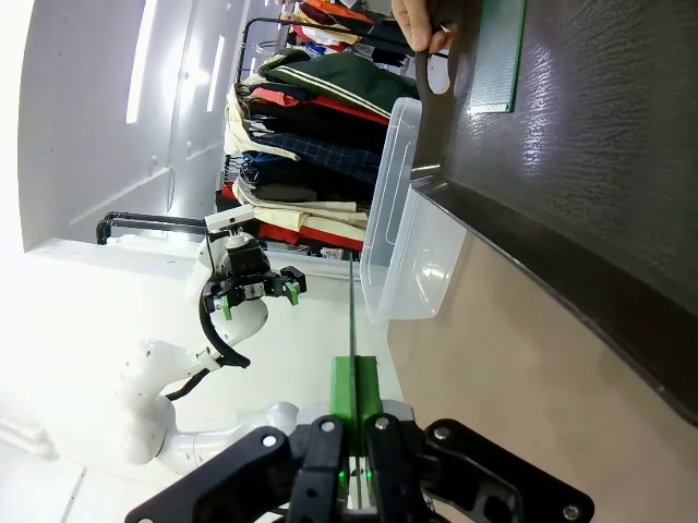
checking depth order, the surface at [360, 304] or the surface at [77, 465] nearer the camera?
A) the surface at [77, 465]
B) the surface at [360, 304]
Answer:
B
camera to the surface at [142, 467] distance pls
A) 377 centimetres
B) 1074 centimetres
C) 636 centimetres
D) 223 centimetres
Answer:
D
Next: the surface at [252, 257] or the surface at [86, 23], which is closer to the camera?
A) the surface at [86, 23]
B) the surface at [252, 257]
Answer:
B
At what distance from the camera does the surface at [159, 314] appear?
A) 28 centimetres
B) 52 centimetres
C) 95 centimetres
D) 176 centimetres
Answer:
D
